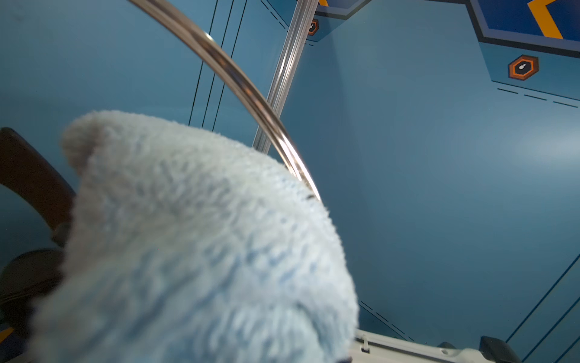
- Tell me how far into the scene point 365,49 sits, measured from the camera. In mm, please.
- About 553 mm
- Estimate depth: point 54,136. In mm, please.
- About 298 mm
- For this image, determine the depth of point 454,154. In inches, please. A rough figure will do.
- About 19 in
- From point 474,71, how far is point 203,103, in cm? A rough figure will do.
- About 62 cm
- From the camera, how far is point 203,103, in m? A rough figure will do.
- About 0.48 m
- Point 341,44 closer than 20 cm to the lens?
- No
